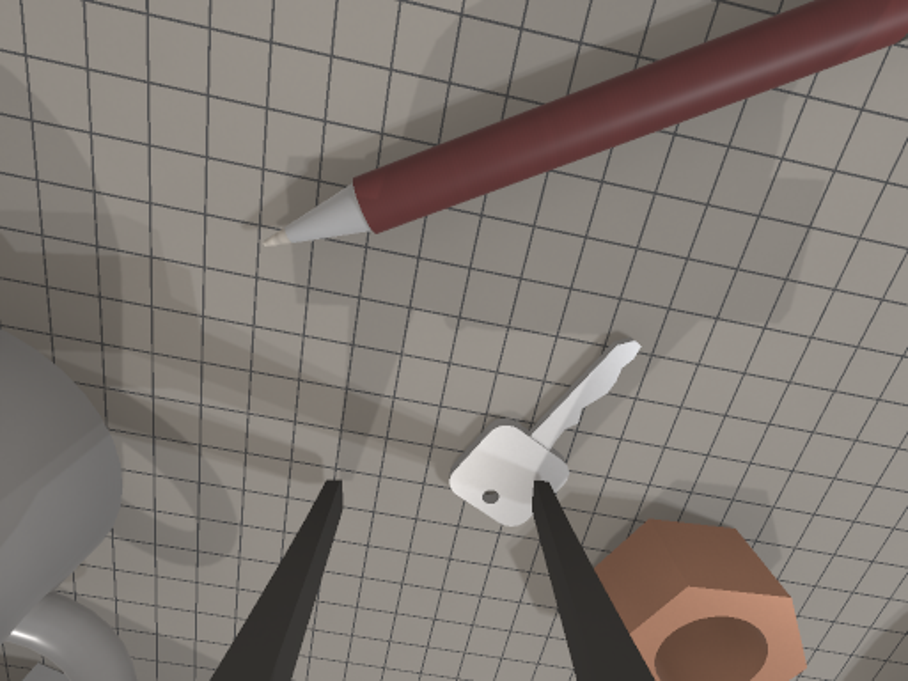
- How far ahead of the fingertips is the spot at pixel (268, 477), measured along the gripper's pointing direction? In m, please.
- For the fingertips to be even with the spot at pixel (268, 477), the arm must advance 0.006 m.
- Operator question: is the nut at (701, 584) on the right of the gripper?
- yes
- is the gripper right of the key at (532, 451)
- no
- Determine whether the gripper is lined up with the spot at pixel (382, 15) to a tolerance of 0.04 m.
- no
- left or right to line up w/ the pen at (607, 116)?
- With the gripper as reference, the pen at (607, 116) sits to the right.
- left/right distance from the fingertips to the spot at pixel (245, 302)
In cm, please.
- The side-to-side move that centers the gripper on the spot at pixel (245, 302) is 4.0 cm left.
